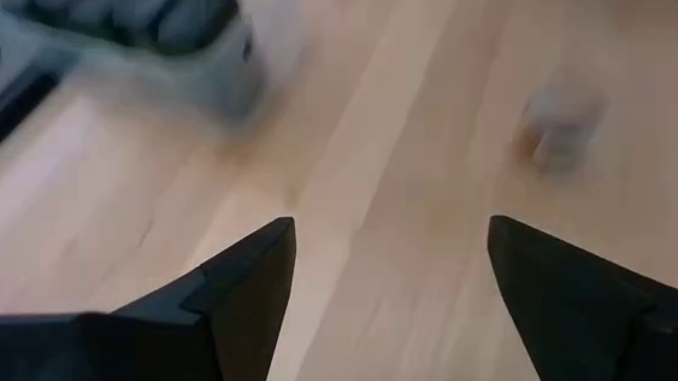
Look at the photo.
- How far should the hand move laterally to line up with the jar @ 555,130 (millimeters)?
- 132 millimeters right
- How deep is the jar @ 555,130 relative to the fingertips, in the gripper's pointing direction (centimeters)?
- 16.8 centimeters
